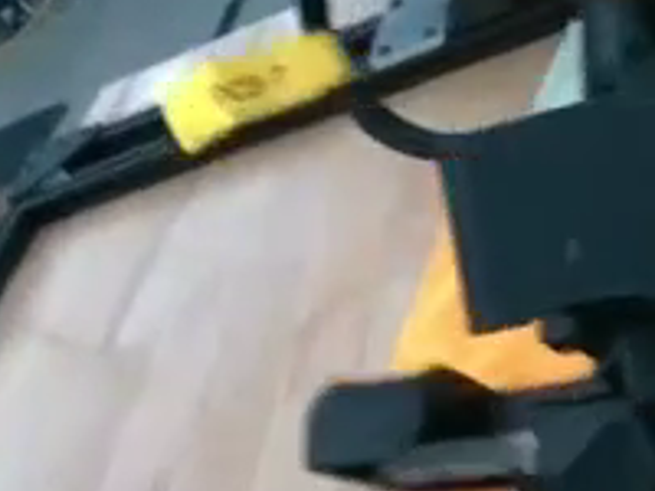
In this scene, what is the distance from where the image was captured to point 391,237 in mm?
553

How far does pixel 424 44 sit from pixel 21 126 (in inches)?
122.38

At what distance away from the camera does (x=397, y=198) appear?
575 millimetres

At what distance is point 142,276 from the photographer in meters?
0.668

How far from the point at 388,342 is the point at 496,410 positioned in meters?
0.264

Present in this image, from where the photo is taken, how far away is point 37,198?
0.787 metres

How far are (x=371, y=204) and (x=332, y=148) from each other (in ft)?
0.253

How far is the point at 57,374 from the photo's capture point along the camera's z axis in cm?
63.8

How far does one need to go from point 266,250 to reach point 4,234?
242 millimetres

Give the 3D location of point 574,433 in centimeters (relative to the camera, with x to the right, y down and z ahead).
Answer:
(4.8, 3.7, 20.2)

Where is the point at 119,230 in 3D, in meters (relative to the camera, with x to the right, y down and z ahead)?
(-0.128, -0.009, 0.729)

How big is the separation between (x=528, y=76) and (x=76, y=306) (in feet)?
1.001

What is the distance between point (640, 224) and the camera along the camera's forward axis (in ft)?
0.521

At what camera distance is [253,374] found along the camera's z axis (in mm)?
534

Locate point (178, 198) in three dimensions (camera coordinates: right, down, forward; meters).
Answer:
(-0.090, -0.030, 0.714)

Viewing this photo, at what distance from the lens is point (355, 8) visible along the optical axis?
0.747 meters

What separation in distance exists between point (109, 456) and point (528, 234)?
0.421 metres

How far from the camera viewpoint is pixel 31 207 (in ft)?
2.570
